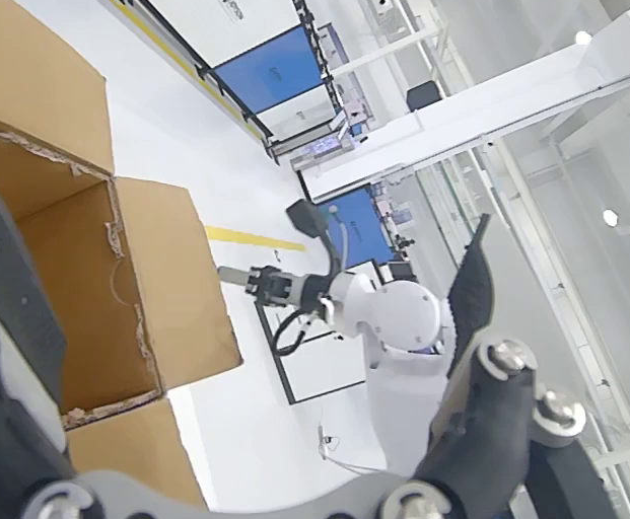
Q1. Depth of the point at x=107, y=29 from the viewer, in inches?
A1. It's about 93 inches away.

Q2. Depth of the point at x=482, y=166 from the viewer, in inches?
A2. It's about 267 inches away.

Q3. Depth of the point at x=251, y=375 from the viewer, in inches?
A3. It's about 112 inches away.

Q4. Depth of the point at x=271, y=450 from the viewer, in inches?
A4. It's about 109 inches away.

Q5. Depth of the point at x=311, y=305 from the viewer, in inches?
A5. It's about 25 inches away.

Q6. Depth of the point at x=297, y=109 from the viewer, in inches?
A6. It's about 202 inches away.

